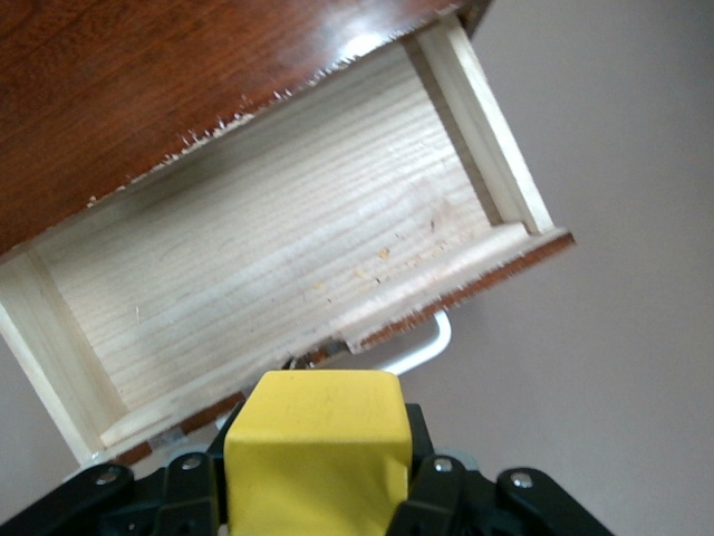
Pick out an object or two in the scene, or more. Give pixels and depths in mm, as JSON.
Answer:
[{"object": "yellow block", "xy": [318, 448], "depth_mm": 112}, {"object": "drawer", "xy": [280, 268], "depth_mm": 305}]

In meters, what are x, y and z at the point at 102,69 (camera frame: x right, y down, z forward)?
(-0.127, -0.098, 0.210)

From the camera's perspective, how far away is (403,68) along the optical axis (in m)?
0.29

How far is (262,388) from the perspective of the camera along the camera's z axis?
142 mm

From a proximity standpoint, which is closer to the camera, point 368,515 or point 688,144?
point 368,515

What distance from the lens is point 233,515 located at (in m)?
0.11

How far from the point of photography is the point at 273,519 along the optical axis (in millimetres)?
113

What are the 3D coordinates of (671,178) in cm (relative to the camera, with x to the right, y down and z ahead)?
(31.1, -9.1, 42.7)

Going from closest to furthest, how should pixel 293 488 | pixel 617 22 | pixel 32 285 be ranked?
pixel 293 488
pixel 32 285
pixel 617 22

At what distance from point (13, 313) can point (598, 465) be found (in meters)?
0.52

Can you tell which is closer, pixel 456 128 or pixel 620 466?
pixel 456 128

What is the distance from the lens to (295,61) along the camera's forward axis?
210 millimetres

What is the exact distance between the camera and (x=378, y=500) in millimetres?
114

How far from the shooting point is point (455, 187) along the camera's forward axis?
0.30 metres

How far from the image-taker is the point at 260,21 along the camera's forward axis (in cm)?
20.9

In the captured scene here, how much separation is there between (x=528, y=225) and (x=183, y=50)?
214 millimetres

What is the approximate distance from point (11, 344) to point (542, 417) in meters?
0.45

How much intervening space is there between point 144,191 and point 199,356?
4.78 inches
